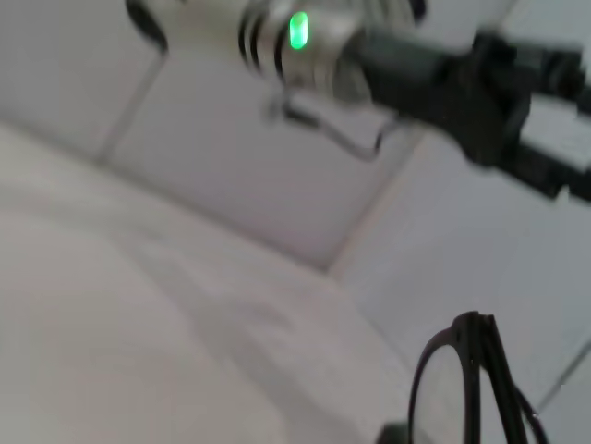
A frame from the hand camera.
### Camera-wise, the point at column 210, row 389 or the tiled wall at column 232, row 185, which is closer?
The point at column 210, row 389

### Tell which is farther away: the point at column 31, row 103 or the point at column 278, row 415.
The point at column 31, row 103

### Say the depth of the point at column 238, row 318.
0.518m

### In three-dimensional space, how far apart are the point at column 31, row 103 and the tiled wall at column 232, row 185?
0.233m

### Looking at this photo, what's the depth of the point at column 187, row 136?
0.642m

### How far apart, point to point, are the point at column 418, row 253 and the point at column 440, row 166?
0.118m

